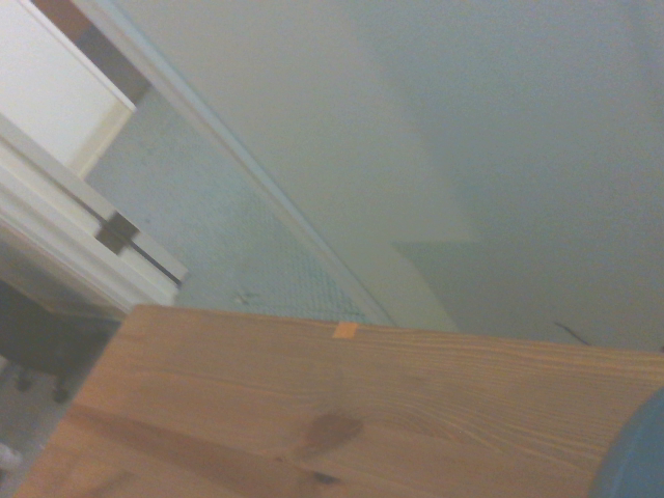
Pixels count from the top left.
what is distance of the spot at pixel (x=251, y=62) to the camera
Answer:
approx. 77.6 cm
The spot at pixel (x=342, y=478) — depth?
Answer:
approx. 47.4 cm
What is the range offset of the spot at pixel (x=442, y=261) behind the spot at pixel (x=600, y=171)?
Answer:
approx. 30.4 cm
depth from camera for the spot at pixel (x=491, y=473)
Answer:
approx. 42.1 cm
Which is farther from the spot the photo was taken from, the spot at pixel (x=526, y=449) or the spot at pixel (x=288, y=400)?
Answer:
the spot at pixel (x=288, y=400)
